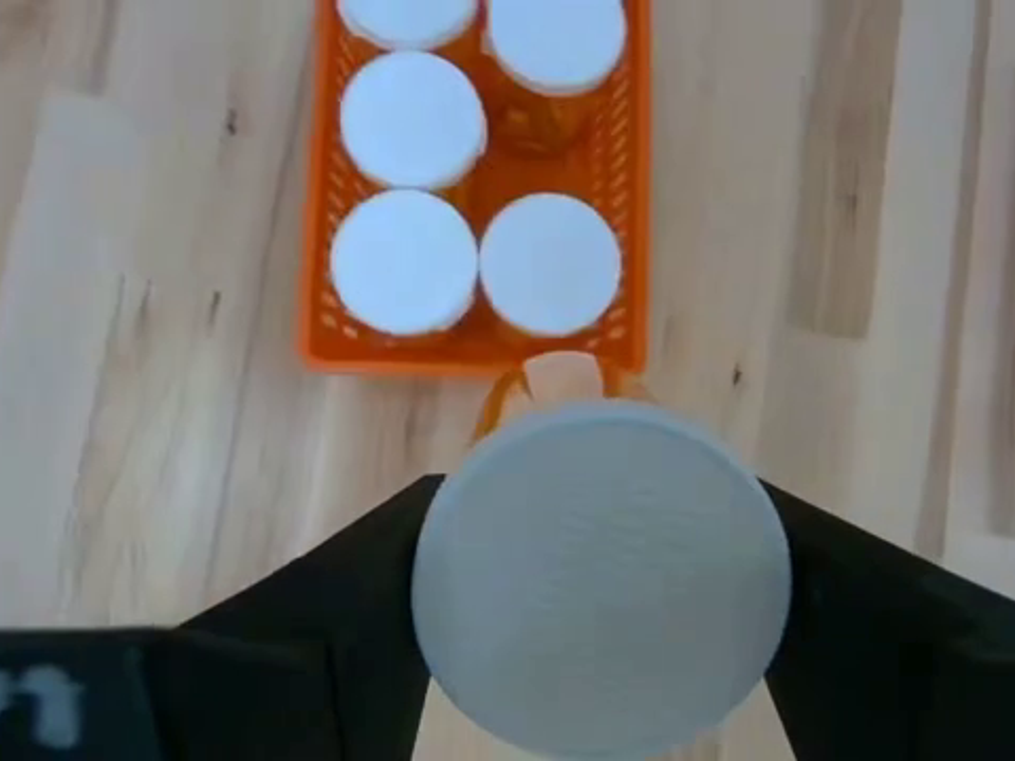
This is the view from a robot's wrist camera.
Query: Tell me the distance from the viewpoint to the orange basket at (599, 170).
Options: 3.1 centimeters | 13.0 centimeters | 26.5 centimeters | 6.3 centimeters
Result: 26.5 centimeters
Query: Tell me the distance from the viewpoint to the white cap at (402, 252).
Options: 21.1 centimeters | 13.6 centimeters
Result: 21.1 centimeters
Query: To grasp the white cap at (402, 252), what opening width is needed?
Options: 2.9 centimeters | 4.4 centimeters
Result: 4.4 centimeters
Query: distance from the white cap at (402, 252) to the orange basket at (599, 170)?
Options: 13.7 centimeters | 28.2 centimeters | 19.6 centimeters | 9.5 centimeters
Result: 9.5 centimeters
